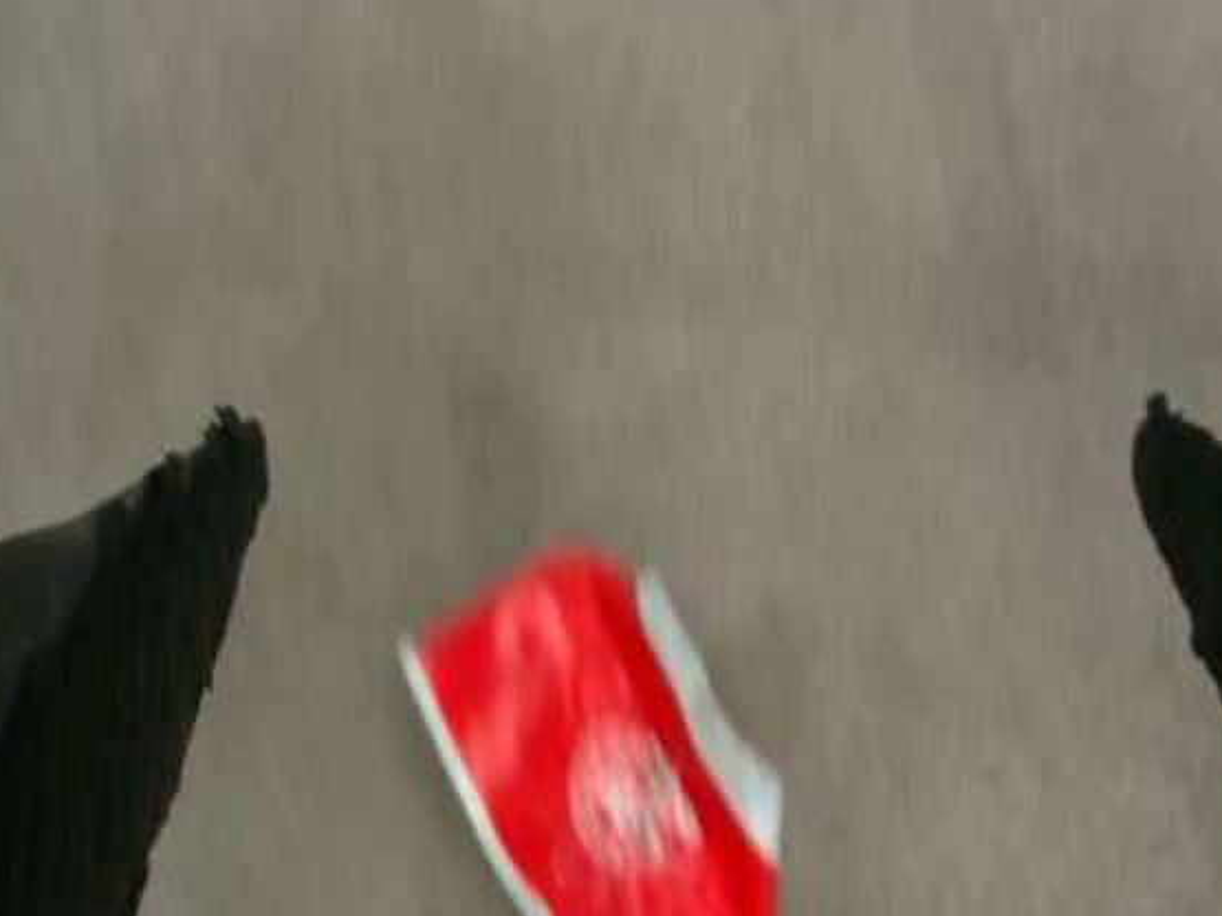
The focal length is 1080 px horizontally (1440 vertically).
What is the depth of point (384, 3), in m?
0.56
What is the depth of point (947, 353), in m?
0.53
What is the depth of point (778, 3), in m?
0.61
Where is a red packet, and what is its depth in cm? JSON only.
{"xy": [622, 807], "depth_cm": 38.7}
